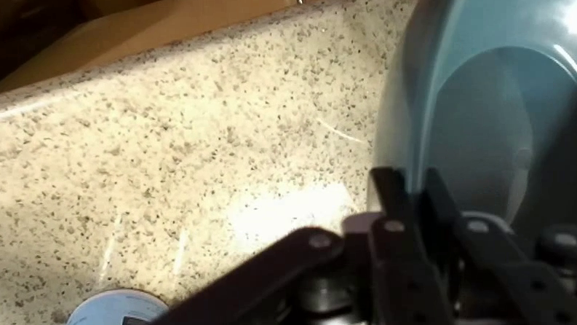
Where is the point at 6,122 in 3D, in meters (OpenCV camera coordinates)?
(-0.183, -0.026, 0.355)

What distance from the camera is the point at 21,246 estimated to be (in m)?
0.390

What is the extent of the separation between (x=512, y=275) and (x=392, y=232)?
0.028 m

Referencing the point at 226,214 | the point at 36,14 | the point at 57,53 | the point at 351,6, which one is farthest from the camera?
the point at 36,14

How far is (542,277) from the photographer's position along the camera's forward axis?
0.324 feet

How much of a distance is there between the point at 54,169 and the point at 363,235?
303 millimetres

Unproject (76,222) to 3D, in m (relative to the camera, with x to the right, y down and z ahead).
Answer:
(-0.151, 0.043, 0.389)

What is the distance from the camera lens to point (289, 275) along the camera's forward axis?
0.108 metres

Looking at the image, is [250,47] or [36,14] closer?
[250,47]

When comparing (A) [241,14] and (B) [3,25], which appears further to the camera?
(B) [3,25]

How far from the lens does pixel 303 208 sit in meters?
0.413

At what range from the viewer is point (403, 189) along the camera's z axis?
14.4 cm

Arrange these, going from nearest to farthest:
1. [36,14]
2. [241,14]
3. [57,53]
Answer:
1. [241,14]
2. [57,53]
3. [36,14]

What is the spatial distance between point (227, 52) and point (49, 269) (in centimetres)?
20.6

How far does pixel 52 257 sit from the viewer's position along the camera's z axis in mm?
397

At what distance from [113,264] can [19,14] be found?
528 millimetres

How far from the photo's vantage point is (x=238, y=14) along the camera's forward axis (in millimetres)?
639

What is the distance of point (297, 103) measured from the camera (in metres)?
0.379

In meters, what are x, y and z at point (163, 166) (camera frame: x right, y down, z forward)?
(-0.088, 0.003, 0.383)

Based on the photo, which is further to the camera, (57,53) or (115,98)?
(57,53)

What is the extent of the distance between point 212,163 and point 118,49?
0.322 m

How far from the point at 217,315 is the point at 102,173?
0.305 m

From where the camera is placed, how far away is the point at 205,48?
1.167 ft
